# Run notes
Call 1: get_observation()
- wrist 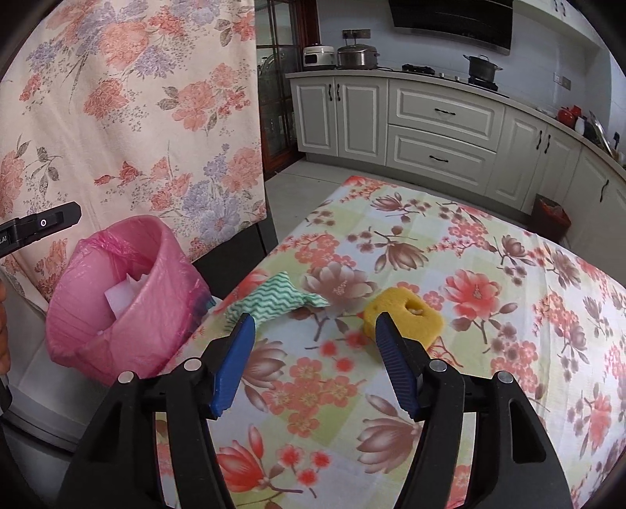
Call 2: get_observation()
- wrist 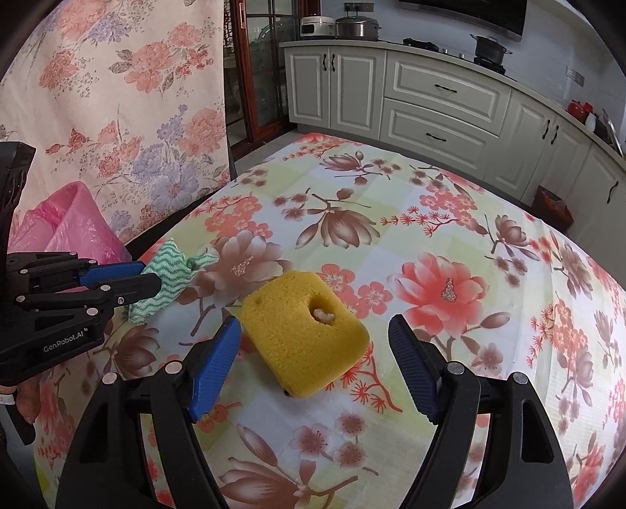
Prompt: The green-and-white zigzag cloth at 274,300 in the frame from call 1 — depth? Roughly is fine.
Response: The camera is 0.22 meters from the green-and-white zigzag cloth at 274,300 in the frame from call 1.

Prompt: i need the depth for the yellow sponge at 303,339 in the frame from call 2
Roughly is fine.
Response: The yellow sponge at 303,339 in the frame from call 2 sits about 0.12 meters away.

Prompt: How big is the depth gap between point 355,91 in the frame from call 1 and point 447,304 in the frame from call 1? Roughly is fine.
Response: The gap is 1.07 meters.

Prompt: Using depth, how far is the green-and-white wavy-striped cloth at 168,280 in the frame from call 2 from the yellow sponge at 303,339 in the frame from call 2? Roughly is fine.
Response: I'd say 0.11 meters.

